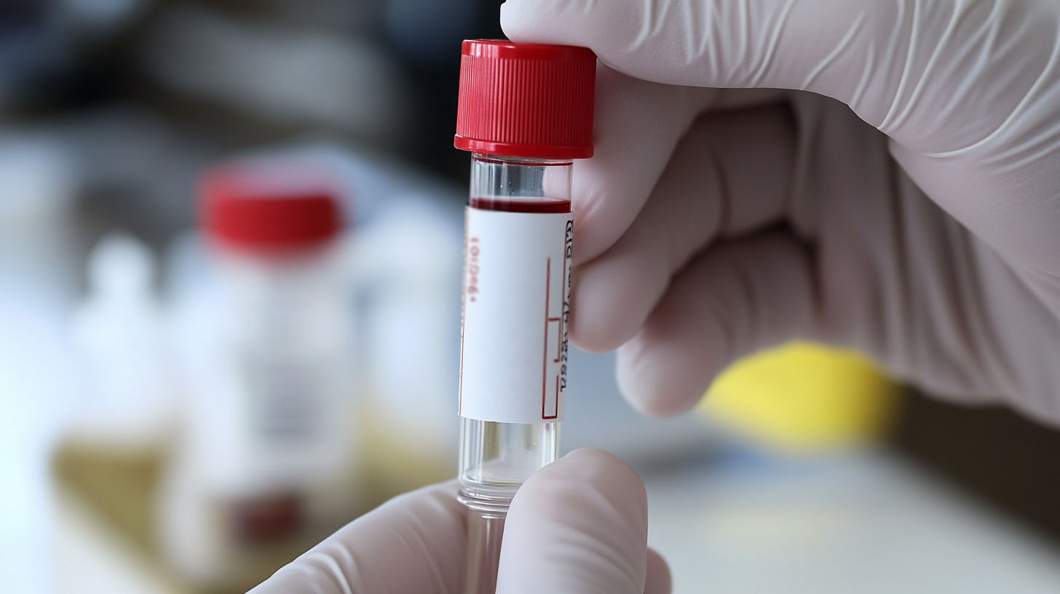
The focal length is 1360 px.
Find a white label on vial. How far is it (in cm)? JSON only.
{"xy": [515, 316], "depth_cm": 20.6}
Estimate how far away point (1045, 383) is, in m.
0.272
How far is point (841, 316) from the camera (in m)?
0.280
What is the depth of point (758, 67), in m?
0.213
